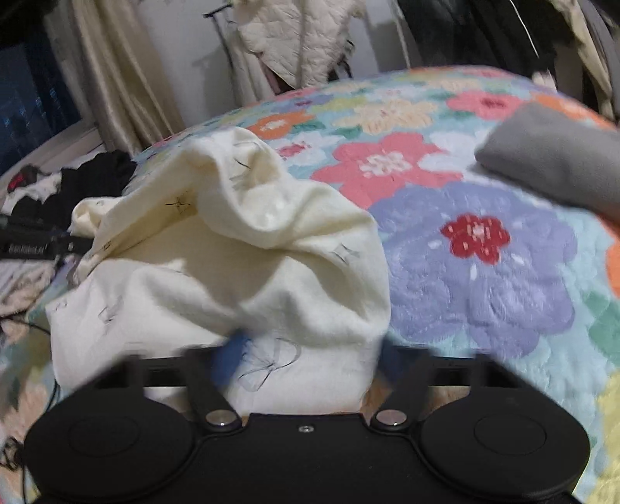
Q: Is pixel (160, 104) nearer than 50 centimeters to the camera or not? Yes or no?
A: no
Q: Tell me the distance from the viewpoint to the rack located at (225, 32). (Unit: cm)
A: 98.2
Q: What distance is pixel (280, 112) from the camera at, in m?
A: 0.603
